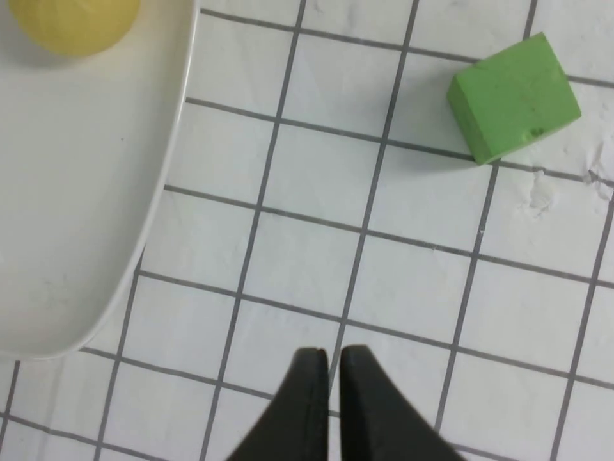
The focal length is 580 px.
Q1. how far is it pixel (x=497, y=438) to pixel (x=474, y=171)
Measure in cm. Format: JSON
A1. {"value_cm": 11.3}

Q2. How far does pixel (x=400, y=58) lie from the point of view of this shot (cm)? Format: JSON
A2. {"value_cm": 25.5}

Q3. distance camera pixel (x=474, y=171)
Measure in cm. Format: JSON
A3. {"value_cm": 24.9}

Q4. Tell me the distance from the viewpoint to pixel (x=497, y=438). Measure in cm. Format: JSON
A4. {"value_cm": 24.3}

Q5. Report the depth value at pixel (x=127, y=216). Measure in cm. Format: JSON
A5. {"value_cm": 25.9}

